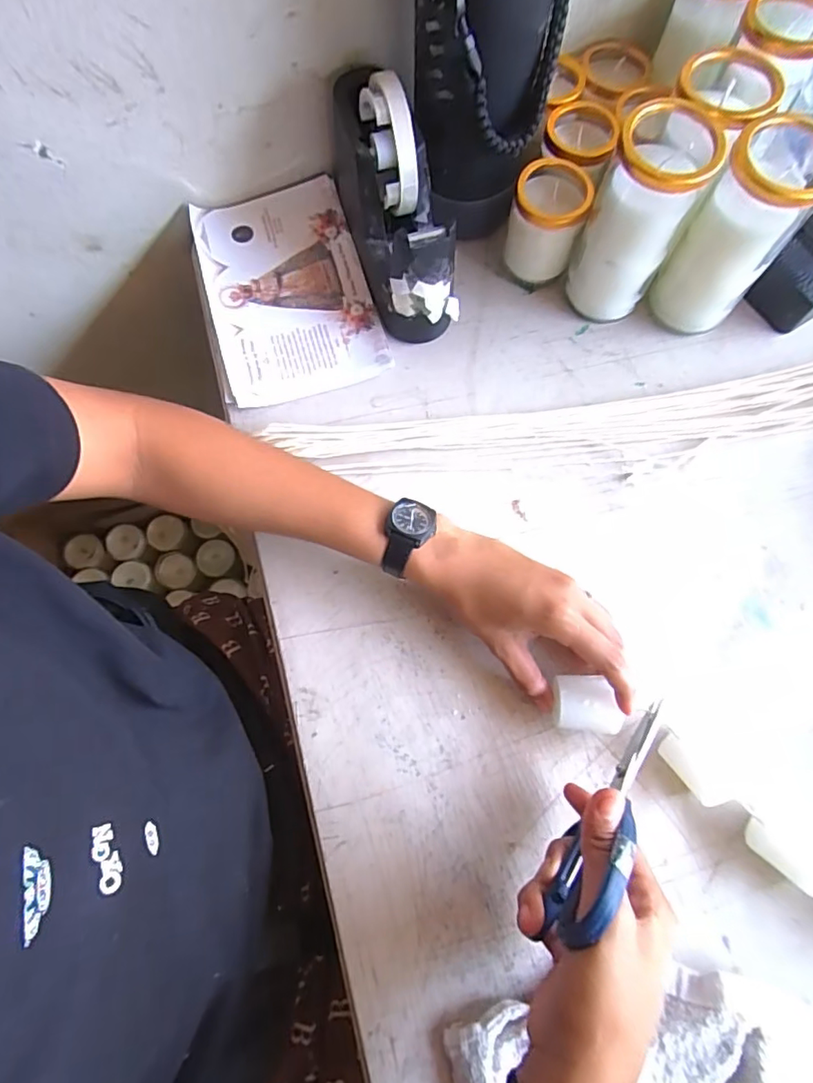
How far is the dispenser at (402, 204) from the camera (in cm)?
43.3
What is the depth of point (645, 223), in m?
0.388
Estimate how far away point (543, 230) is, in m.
0.434
